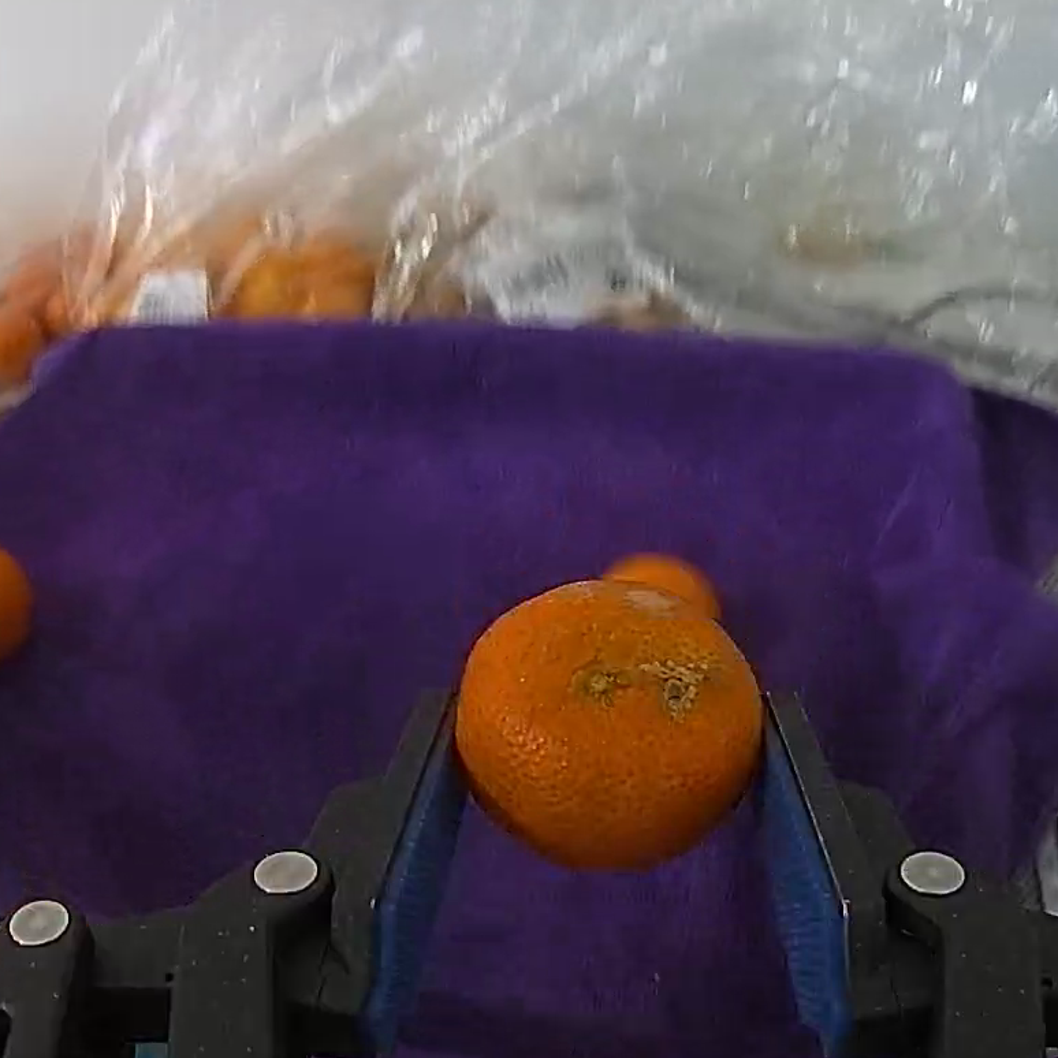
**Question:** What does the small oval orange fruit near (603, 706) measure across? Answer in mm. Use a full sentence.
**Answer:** The width of the small oval orange fruit near (603, 706) is 39 millimeters.

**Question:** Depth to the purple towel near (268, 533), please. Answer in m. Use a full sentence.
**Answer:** The purple towel near (268, 533) is at a depth of 0.247 meters.

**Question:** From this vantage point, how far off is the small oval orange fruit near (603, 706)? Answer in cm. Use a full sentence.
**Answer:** The estimated depth of the small oval orange fruit near (603, 706) from the camera is 10.1 centimeters.

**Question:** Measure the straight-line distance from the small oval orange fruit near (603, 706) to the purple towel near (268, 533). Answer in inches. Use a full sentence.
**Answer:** Measured point to point, the small oval orange fruit near (603, 706) and the purple towel near (268, 533) are 7.1 inches apart.

